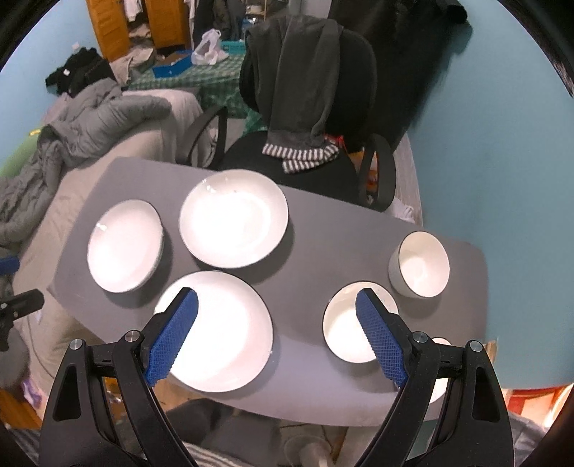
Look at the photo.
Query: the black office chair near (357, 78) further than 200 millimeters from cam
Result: Yes.
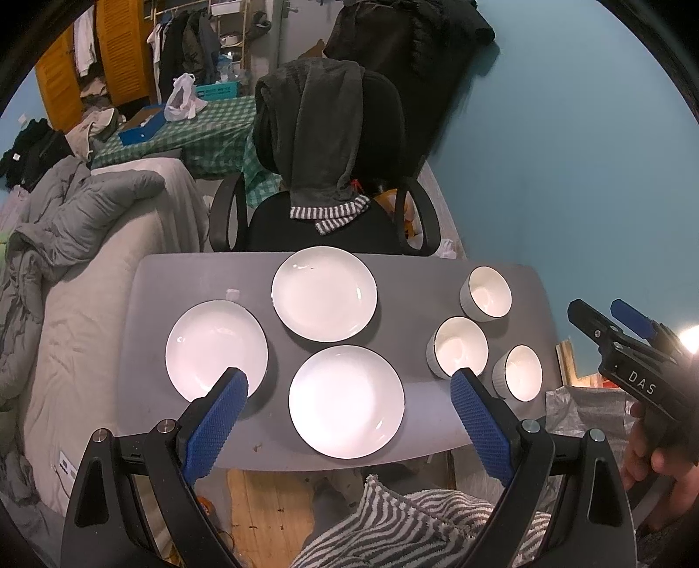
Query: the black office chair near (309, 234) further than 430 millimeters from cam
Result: Yes.
